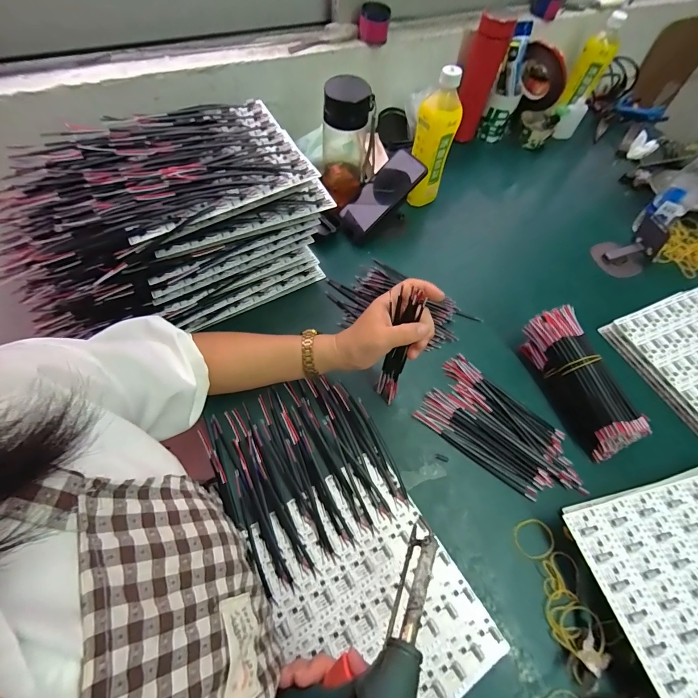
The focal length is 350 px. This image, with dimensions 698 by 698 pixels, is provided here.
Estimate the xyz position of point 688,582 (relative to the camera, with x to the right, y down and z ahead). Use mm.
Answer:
(354, 244, 377)

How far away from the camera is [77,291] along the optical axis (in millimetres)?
422

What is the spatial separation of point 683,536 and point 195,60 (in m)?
0.964

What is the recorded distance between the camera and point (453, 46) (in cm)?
70.8

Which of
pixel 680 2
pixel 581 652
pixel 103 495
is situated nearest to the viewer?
pixel 103 495

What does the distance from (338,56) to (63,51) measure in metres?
0.456

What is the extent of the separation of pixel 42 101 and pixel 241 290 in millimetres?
417

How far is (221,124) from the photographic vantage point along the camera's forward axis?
19.74 inches

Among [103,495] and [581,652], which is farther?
[581,652]

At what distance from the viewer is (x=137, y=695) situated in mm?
173

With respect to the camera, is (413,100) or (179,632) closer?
(179,632)

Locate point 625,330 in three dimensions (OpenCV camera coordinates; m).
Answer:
(0.433, -0.029, 0.561)

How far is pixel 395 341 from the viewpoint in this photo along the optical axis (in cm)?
38.0

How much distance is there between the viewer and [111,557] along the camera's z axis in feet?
0.639

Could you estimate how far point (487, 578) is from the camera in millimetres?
395

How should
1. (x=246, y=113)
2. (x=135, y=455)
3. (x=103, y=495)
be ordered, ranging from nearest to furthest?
(x=103, y=495)
(x=135, y=455)
(x=246, y=113)

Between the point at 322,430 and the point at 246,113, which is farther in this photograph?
the point at 246,113

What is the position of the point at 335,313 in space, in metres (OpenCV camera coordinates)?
(-0.026, -0.067, 0.658)

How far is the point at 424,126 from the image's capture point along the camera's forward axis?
1.929ft

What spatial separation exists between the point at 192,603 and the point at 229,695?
0.059 meters

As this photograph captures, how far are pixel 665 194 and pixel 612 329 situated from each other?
12.96 inches

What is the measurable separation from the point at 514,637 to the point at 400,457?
0.688 feet

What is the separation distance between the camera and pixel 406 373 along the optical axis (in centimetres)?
51.5
